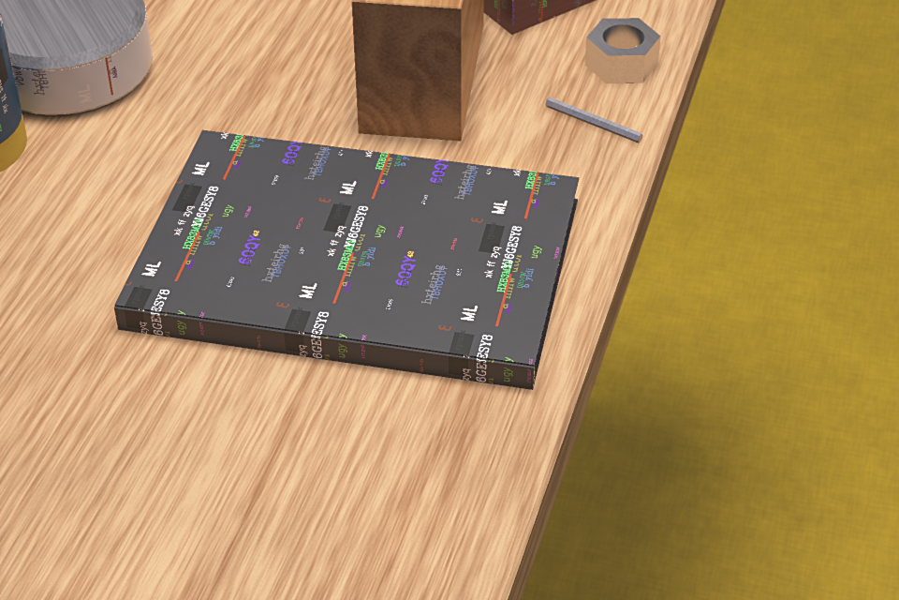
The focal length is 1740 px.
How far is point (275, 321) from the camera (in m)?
0.722
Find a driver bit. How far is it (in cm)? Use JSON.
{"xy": [594, 120], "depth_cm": 83.6}
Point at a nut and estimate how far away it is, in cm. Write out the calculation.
Position in the image: (622, 51)
Edges: (585, 50), (658, 50)
Size in pixels = 658 − 585 = 73 px
Physical size ≈ 3.6 cm
Depth = focal length × physical size / size in pixels = 1740 × 3.6 / 73 = 85.8 cm
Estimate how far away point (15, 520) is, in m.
0.663
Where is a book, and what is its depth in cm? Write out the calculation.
Position in the image: (356, 258)
Edges: (155, 225), (557, 283)
Size in pixels = √((557 − 155)² + (283 − 225)²) = 406 px
Physical size ≈ 17.9 cm
Depth = focal length × physical size / size in pixels = 1740 × 17.9 / 406 = 76.7 cm
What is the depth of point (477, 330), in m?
0.718
